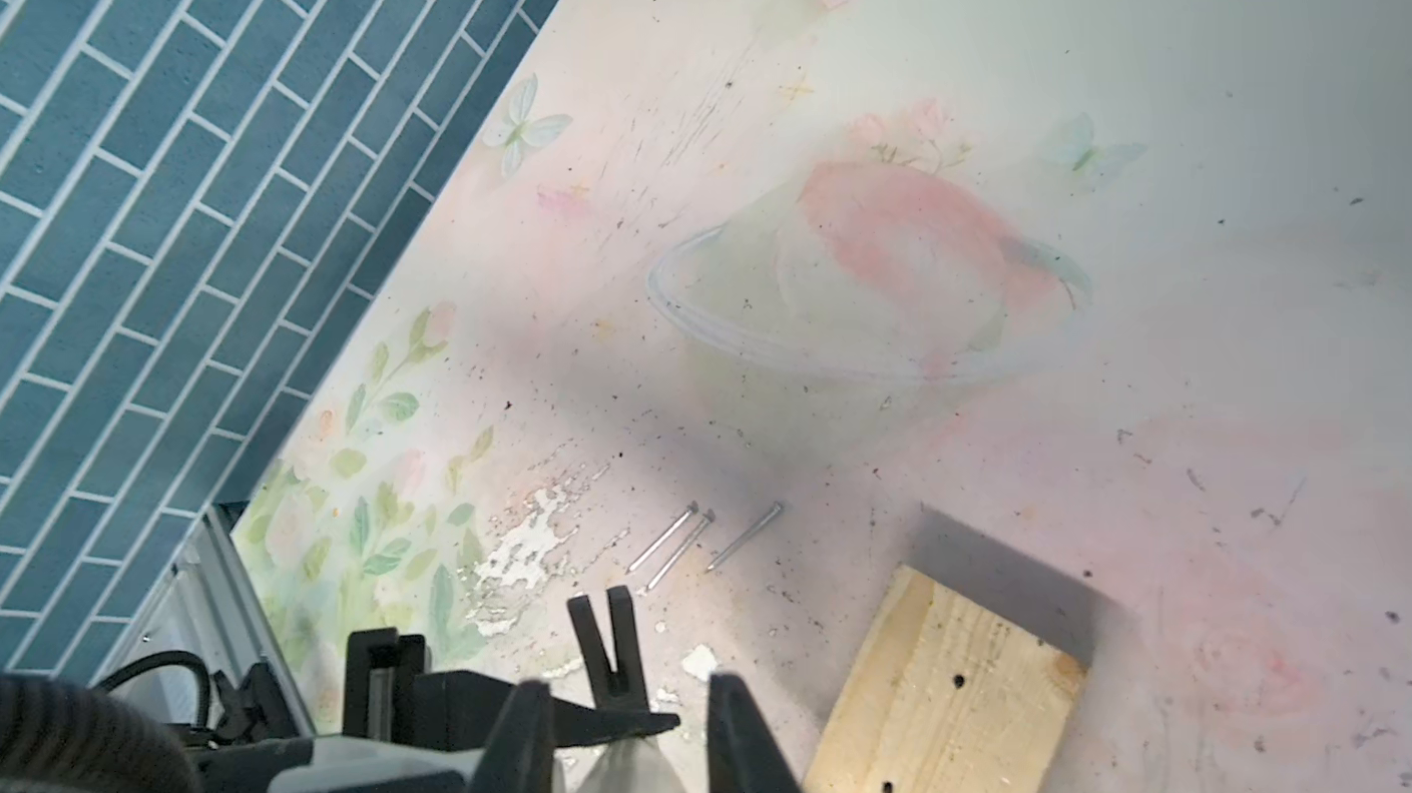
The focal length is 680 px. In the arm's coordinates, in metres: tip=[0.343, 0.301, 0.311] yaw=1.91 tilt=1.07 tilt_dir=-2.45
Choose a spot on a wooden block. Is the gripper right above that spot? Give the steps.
Wooden block: at (960, 692)
Spot straight below the gripper: (944, 724)
Gap right in the image ≈ 0.009 m
Gap up in the image ≈ 0.011 m
Image right, in the arm's axes = (cos(yaw), sin(yaw)) = (cos(1.91), sin(1.91)) = (-0.333, 0.943)
Image up, in the arm's axes = (-sin(yaw), cos(yaw)) = (-0.943, -0.333)
Move = gap right × image right + gap up × image up = 0.009 × (-0.333, 0.943) + 0.011 × (-0.943, -0.333) = (-0.013, 0.005) m
Goal = tip + move = (0.343, 0.301) + (-0.013, 0.005) = (0.330, 0.306) m
Length of the move = √((-0.013)² + 0.005²) = 0.014 m
Lined up (within 0.02 m)? 0.014 < 0.02, so yes
